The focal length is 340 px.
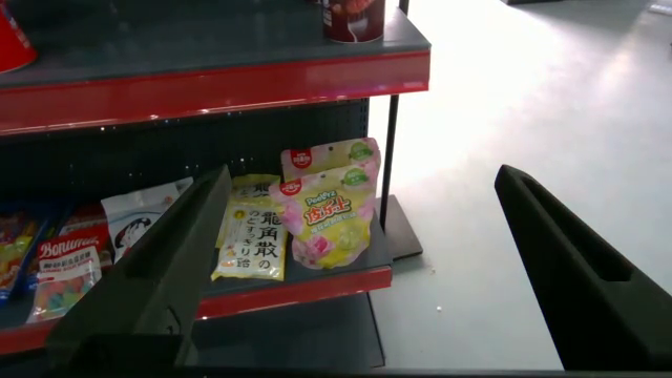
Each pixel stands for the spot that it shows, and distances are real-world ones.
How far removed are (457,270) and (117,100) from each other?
1254 millimetres

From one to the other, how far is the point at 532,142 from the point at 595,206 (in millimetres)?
471

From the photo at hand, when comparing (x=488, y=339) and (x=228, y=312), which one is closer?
(x=228, y=312)

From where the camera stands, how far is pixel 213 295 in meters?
0.631

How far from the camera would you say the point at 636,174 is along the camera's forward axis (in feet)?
5.624

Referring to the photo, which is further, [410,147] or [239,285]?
[410,147]

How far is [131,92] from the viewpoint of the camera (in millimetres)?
318

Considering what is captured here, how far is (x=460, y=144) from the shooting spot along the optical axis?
187.0cm

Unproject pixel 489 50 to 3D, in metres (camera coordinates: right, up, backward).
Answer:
(1.195, 1.054, -2.634)

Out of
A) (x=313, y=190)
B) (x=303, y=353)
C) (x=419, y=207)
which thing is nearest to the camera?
(x=313, y=190)

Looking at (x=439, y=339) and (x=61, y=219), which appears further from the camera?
(x=439, y=339)

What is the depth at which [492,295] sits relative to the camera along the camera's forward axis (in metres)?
1.233

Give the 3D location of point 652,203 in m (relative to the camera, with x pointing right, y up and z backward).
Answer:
(1.462, -0.065, -1.579)

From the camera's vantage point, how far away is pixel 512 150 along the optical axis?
1.839m

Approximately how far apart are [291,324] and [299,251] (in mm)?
488

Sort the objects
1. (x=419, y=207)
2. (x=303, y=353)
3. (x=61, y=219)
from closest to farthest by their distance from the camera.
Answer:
(x=61, y=219)
(x=303, y=353)
(x=419, y=207)

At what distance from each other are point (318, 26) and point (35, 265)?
0.689 metres

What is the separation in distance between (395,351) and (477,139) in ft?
4.172

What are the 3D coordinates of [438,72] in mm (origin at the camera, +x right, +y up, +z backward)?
(723, 798, -2380)

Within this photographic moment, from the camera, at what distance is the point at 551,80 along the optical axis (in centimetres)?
232.7

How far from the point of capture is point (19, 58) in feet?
1.075

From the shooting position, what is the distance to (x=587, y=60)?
252.4 cm

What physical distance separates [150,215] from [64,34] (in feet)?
1.236
